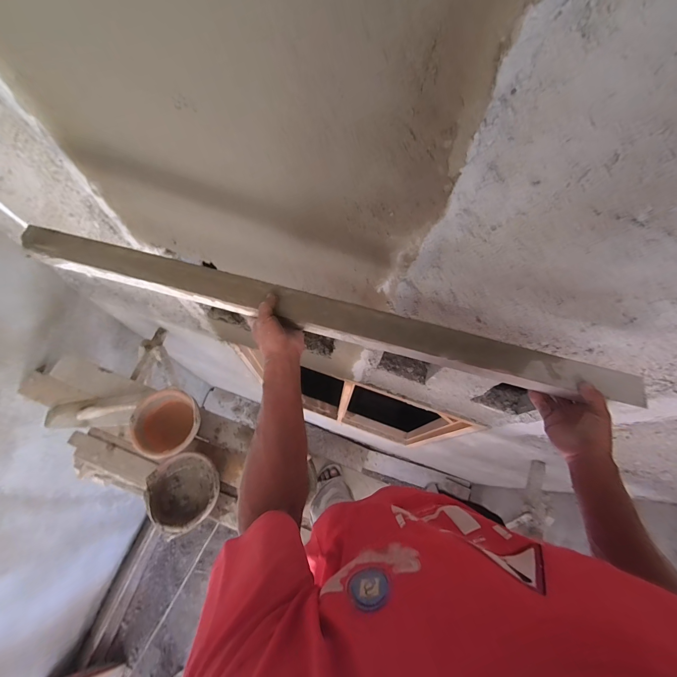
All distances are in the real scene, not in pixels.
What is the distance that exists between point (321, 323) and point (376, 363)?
23.76 inches

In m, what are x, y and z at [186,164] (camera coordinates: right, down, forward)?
(-0.243, -0.277, 0.510)

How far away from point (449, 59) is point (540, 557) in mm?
415

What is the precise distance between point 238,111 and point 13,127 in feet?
1.851

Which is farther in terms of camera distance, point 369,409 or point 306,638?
point 369,409

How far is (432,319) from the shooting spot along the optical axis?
2.289 ft

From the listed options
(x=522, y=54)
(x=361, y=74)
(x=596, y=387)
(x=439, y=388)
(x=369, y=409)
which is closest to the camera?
(x=522, y=54)

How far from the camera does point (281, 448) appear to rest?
0.422 metres

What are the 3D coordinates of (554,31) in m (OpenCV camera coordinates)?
(0.167, -0.238, 0.247)

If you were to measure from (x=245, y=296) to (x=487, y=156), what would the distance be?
39.0 centimetres

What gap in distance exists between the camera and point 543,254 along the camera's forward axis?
0.442m

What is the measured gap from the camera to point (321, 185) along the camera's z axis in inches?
17.75

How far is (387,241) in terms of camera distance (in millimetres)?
500

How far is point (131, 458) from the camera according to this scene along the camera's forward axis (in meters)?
1.354

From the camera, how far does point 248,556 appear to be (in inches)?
11.84

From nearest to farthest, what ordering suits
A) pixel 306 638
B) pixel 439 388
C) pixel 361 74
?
pixel 306 638
pixel 361 74
pixel 439 388

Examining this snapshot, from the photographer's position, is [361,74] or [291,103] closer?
[361,74]

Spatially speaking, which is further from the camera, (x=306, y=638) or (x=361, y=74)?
(x=361, y=74)

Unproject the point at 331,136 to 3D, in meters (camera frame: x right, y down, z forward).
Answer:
(-0.009, -0.238, 0.377)

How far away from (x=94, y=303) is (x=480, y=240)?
191.3 centimetres

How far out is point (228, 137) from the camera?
43.8cm

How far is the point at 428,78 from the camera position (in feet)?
0.954

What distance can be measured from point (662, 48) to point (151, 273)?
64.4 cm
